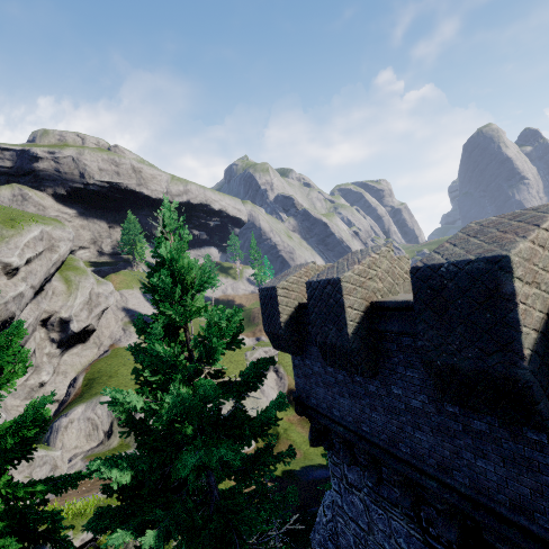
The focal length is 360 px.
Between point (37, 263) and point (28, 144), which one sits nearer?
point (37, 263)

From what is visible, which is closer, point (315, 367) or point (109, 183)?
point (315, 367)

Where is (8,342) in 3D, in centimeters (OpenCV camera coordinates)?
(-728, 189, 1023)

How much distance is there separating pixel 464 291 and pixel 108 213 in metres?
86.2

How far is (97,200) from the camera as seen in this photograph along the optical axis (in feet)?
251

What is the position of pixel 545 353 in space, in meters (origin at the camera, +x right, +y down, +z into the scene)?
(2.61, 0.77, 3.31)

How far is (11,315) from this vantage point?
3388 centimetres

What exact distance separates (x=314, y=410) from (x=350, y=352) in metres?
3.46

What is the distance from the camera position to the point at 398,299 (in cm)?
559

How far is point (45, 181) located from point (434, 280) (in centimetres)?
8436

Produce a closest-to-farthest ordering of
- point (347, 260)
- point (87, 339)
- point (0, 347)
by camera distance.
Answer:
point (347, 260) → point (0, 347) → point (87, 339)

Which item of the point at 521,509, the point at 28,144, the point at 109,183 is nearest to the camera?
the point at 521,509

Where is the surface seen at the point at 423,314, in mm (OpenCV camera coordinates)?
(1841, 498, 4322)

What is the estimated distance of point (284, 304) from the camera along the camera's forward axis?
886 cm

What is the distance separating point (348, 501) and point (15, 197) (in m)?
79.3

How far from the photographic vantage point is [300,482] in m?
32.5

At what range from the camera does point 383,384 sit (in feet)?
19.9

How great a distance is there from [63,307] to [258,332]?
32.1m

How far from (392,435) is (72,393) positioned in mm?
49954

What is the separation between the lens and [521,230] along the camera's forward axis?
143 inches

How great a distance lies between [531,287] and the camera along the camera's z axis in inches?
130

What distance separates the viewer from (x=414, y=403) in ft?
17.7

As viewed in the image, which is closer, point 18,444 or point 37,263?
point 18,444
